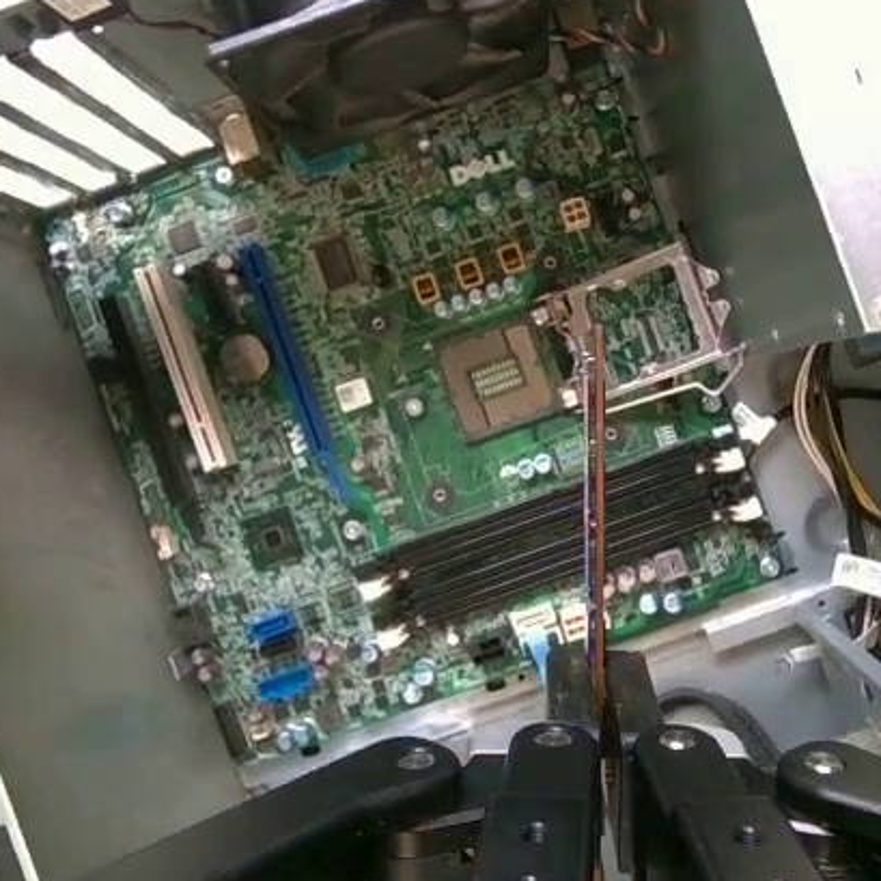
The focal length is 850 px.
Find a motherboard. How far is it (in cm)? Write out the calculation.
Pixel: (328, 339)
Edge pixels: (138, 493), (721, 315)
Size in pixels = √((721 − 138)² + (493 − 315)²) = 610 px
Real size ≈ 24.7 cm
Depth = focal length × real size / size in pixels = 850 × 24.7 / 610 = 34.4 cm
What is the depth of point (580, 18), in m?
0.307
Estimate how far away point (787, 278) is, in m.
0.251
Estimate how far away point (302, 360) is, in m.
0.344
